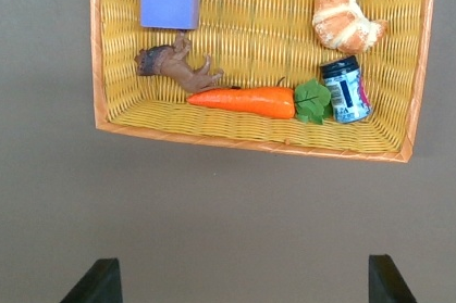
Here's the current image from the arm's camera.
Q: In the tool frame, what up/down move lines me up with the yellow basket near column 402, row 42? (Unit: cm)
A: Up: 10.0 cm
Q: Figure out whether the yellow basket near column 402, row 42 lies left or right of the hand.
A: Right
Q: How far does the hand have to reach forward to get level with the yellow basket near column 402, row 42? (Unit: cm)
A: 37.0 cm
